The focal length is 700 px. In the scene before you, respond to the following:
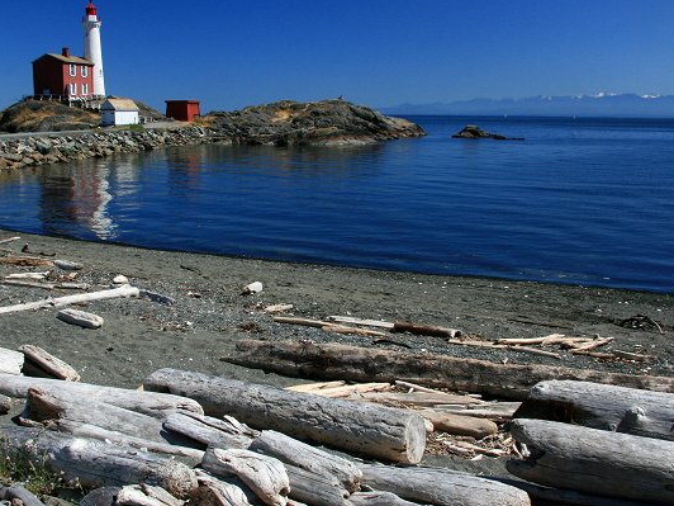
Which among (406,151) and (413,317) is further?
(406,151)

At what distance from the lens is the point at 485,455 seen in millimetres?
7075

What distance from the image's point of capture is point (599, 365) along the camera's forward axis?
10572 millimetres

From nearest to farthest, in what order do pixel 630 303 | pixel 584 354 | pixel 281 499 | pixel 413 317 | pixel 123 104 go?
1. pixel 281 499
2. pixel 584 354
3. pixel 413 317
4. pixel 630 303
5. pixel 123 104

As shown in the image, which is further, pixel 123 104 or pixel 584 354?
pixel 123 104

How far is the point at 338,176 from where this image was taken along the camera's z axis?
50.1 m

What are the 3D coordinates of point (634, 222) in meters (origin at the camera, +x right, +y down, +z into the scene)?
(12.46, -1.27, 29.99)

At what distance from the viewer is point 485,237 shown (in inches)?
1032

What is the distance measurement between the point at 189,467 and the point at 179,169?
49.6 m

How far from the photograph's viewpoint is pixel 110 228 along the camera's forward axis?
27.8m

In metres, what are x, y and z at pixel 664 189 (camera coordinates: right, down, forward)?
(19.39, -3.74, 42.45)

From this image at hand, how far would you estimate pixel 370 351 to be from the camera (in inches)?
354

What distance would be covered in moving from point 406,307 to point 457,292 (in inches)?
118

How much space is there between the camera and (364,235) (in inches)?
1055

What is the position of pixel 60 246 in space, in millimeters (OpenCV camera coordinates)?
(-8735, -201, 21942)

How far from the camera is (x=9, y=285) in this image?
1331 centimetres

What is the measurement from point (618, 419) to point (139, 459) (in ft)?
14.0

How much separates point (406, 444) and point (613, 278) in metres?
15.8

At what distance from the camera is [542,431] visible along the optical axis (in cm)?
620

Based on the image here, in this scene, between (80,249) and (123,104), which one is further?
(123,104)

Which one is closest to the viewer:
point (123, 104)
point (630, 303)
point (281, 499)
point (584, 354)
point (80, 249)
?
point (281, 499)

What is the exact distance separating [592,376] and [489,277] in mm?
12219

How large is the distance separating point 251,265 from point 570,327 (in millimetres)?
9746
